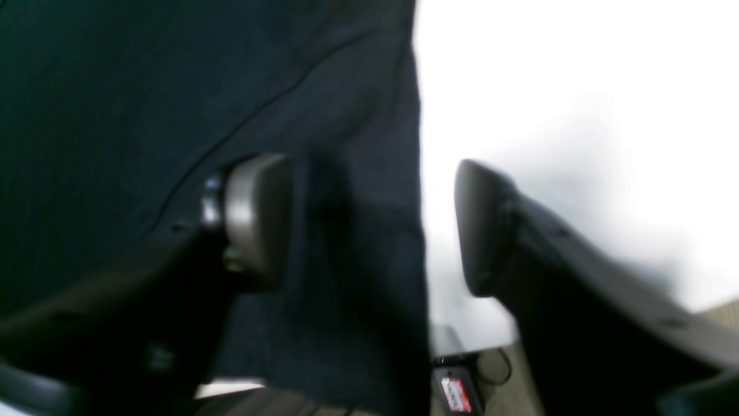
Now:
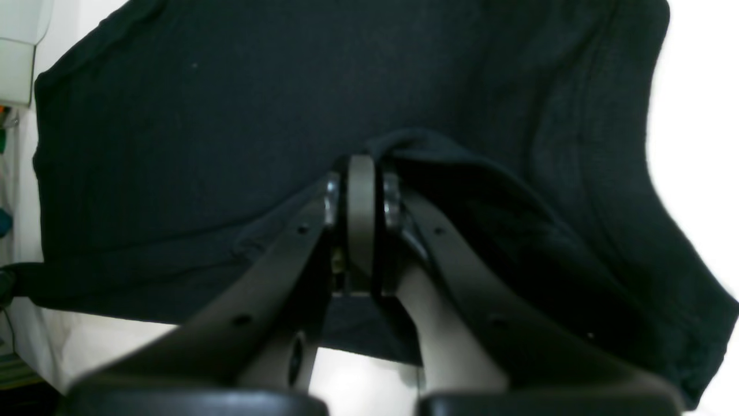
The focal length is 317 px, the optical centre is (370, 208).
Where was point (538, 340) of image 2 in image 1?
on the gripper
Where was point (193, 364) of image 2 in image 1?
on the gripper
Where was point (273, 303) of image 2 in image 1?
on the gripper
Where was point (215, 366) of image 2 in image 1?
on the gripper
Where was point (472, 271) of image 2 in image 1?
on the gripper
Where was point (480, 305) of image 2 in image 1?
on the gripper
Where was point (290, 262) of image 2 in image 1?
on the gripper
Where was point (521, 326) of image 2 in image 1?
on the gripper
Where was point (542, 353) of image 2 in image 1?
on the gripper
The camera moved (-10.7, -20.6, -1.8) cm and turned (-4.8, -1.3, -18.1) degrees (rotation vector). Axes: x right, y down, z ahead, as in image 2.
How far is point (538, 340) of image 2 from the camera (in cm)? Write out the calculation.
Match in image 1: it moves with the camera, so can't triangulate
Depth ≈ 5.3 cm
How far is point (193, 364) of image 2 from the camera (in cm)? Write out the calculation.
Match in image 1: it moves with the camera, so can't triangulate
Depth ≈ 4.7 cm
